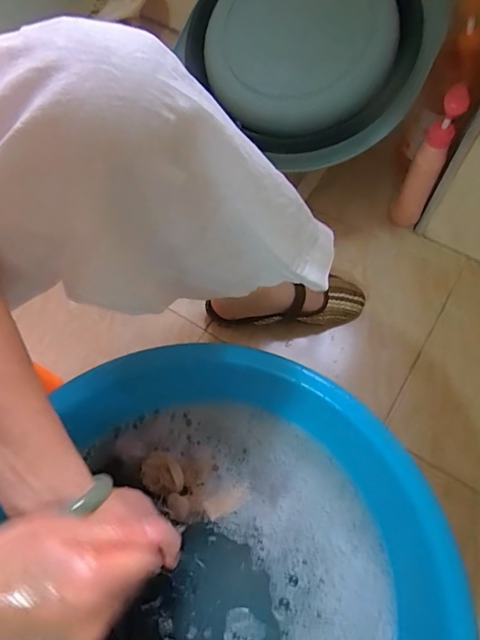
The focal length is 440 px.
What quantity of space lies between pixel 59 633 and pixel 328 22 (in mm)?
743

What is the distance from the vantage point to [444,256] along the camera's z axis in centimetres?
73.3

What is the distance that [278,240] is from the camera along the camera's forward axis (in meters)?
0.353

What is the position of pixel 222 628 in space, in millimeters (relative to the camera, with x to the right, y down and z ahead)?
(-18, 327, 474)

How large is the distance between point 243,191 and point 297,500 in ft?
1.218

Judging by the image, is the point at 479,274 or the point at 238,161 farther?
the point at 479,274

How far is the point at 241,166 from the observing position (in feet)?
0.989

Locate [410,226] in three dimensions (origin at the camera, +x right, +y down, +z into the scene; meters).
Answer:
(0.291, -0.159, 0.748)

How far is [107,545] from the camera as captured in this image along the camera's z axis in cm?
26.2

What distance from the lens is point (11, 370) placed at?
11.53 inches

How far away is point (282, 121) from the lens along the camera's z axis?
25.54 inches

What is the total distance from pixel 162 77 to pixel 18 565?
28.9cm

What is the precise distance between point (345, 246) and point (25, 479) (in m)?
0.636

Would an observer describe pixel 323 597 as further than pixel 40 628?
Yes

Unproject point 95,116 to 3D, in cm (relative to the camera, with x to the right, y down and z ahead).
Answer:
(-8.0, -11.2, 24.2)

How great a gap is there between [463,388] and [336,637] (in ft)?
1.229

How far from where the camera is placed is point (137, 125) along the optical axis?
25.3 cm

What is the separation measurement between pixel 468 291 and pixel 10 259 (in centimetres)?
65.8

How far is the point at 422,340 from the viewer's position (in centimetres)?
67.4

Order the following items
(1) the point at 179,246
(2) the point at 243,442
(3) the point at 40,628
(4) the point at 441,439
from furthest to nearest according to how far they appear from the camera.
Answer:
(4) the point at 441,439 → (2) the point at 243,442 → (1) the point at 179,246 → (3) the point at 40,628

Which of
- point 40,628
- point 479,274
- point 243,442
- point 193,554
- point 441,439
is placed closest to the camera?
point 40,628

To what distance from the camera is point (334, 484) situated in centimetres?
52.2

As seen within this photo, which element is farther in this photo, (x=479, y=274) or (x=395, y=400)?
(x=479, y=274)
